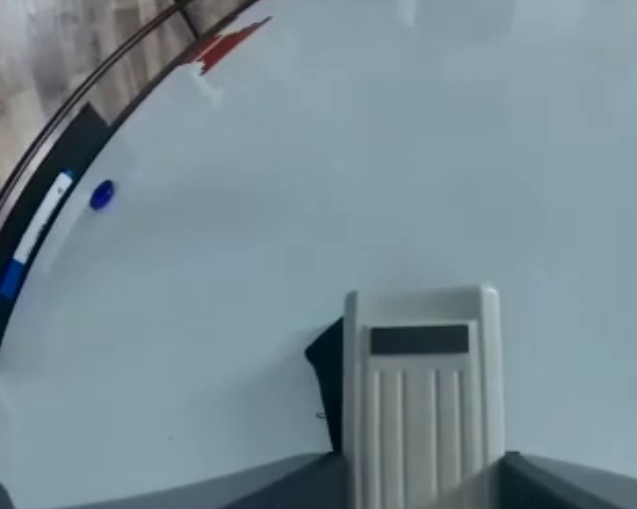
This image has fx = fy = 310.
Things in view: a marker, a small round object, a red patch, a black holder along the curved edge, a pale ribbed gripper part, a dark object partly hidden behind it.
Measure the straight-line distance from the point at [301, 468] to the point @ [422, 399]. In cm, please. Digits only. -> 4.8
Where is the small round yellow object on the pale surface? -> It's blue, not yellow, at the upper left.
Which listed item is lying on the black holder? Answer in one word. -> Marker
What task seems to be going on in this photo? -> The gripper seems to be working over a smooth, pale board-like surface, though the exact task isn't clear.
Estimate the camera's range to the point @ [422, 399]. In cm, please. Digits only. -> 9.6
